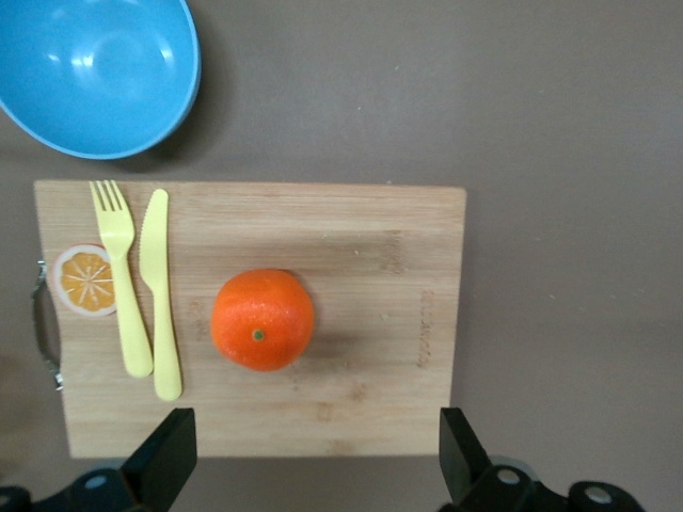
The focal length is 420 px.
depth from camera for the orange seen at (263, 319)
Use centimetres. ~27.9 centimetres
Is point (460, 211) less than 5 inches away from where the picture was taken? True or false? false
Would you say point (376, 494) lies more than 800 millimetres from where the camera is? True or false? false
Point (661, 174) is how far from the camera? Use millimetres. ~343 millimetres
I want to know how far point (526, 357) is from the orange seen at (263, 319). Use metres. ~0.242 metres
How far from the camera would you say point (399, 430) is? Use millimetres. ~365 millimetres
